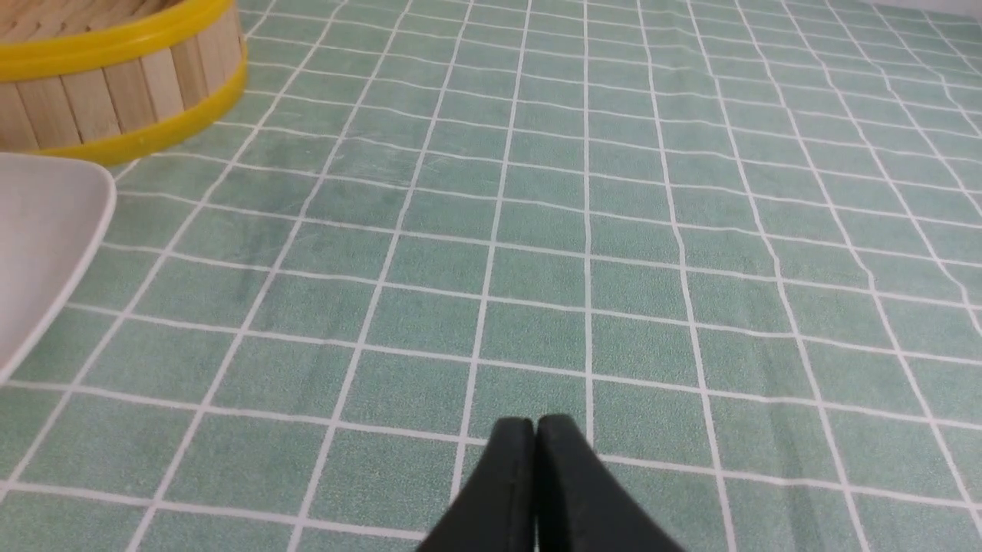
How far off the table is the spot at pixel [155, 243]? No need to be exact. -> 0 millimeters.
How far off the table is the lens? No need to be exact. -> 221 millimeters.
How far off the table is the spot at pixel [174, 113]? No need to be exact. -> 18 millimeters.
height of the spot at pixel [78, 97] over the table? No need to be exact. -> 40 millimeters.
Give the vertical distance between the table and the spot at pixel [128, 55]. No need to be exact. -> 56 millimeters.
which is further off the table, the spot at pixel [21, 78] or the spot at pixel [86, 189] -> The spot at pixel [21, 78].
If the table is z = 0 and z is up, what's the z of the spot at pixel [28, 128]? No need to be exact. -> 28 millimeters.
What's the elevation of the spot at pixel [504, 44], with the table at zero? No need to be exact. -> 0 millimeters.
